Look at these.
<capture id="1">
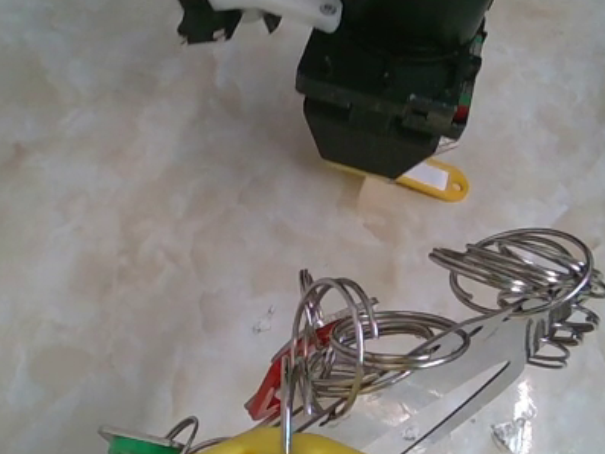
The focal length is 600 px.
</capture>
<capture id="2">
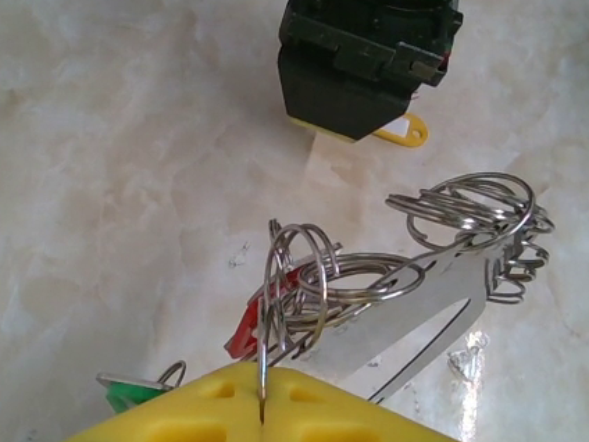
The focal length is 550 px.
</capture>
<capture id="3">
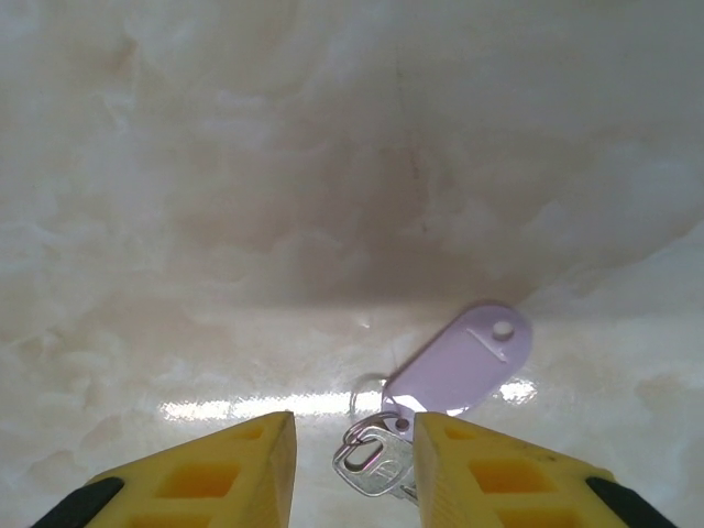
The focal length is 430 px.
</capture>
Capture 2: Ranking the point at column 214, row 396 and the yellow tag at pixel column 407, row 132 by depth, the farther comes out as the yellow tag at pixel column 407, row 132.
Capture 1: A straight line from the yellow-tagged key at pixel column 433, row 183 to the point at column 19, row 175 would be 8 in long.
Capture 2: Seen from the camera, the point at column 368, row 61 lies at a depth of 8 in.
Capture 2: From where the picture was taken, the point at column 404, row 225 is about 11 in away.
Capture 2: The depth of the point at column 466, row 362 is 10 in.
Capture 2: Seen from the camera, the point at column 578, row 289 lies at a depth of 11 in.
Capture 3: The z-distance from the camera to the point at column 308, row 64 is 4 in.
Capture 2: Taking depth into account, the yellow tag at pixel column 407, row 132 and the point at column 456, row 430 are 6 in apart.
